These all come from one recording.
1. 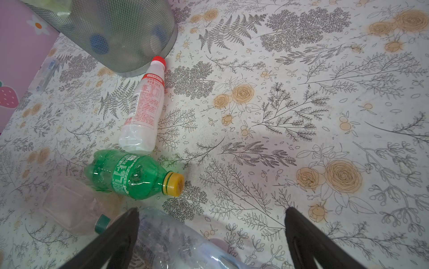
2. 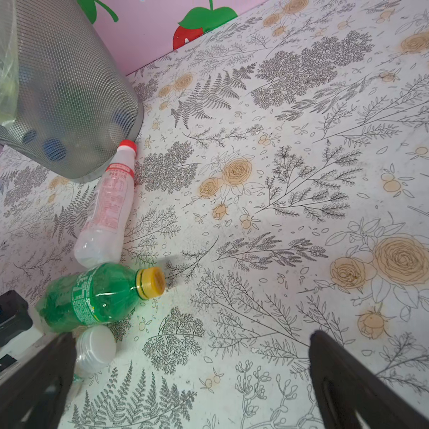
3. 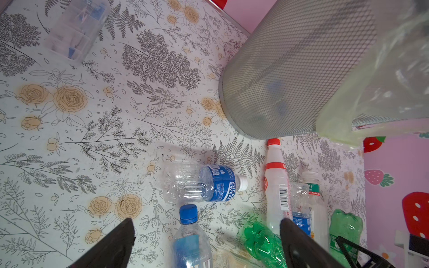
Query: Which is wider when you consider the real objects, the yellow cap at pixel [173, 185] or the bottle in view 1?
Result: bottle
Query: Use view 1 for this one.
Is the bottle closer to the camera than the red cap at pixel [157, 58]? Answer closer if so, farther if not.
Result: closer
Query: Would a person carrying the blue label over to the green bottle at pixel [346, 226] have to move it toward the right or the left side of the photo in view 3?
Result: right
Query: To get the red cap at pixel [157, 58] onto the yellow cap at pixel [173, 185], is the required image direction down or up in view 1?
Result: down
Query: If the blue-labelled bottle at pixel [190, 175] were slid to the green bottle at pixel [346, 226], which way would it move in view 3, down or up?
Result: down
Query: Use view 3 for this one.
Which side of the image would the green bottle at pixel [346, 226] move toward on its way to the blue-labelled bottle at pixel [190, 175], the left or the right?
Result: left
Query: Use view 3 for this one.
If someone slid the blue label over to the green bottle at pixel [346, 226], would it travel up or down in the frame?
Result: down
